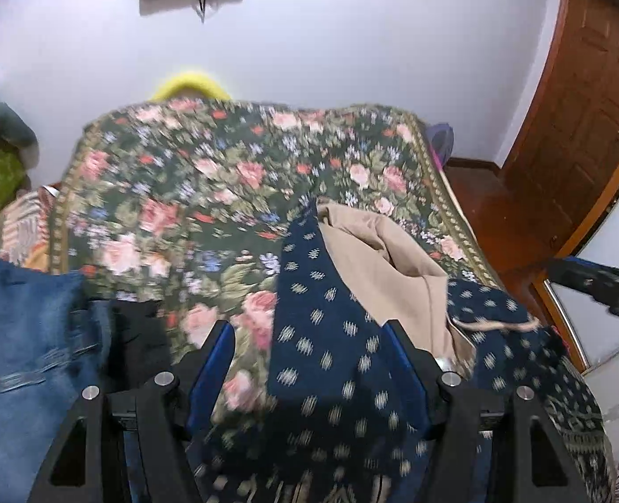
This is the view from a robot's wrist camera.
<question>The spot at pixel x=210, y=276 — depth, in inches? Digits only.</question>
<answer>9.7</answer>
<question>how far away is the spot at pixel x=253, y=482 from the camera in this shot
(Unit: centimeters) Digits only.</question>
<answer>14.1</answer>
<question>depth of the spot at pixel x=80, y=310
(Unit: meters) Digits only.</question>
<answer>0.164</answer>
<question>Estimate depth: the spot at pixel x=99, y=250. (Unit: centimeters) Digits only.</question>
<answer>26.9</answer>
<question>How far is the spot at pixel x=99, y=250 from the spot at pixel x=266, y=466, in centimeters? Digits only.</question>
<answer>30.8</answer>
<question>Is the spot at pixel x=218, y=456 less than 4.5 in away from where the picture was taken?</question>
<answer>nope</answer>
